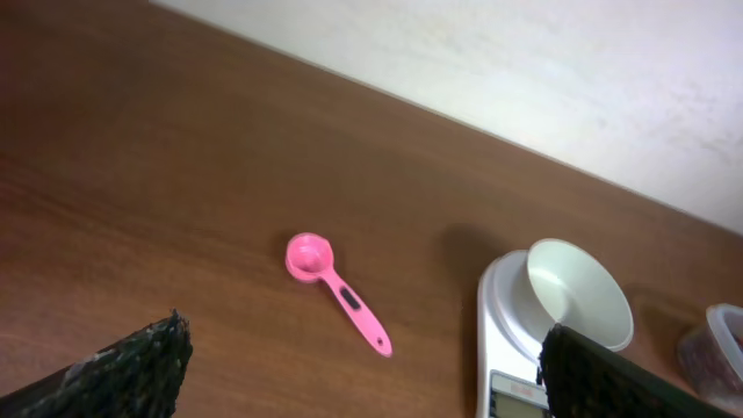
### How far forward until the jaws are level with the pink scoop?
24.4 cm forward.

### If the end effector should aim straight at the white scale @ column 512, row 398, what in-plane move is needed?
Shift 13.1 cm right and 23.9 cm down.

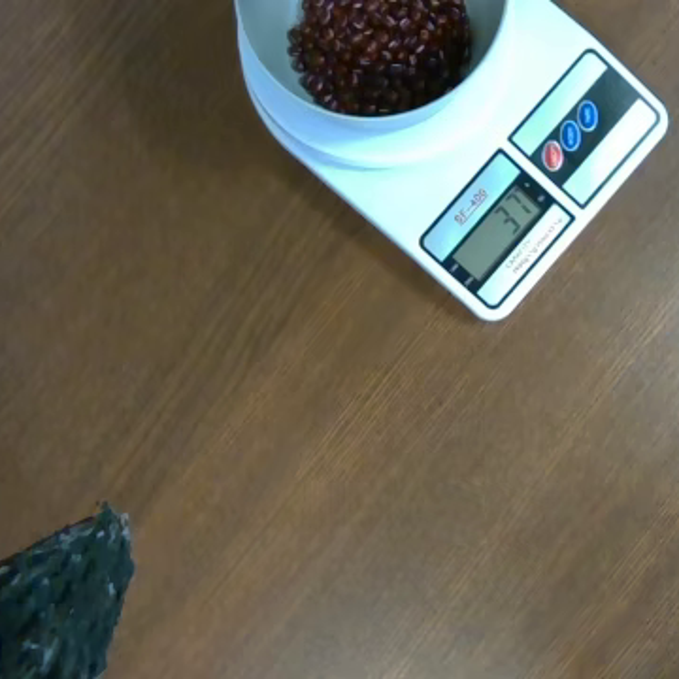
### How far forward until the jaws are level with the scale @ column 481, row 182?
26.0 cm forward.

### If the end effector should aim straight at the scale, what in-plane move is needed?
Shift 3.0 cm right and 0.4 cm up.

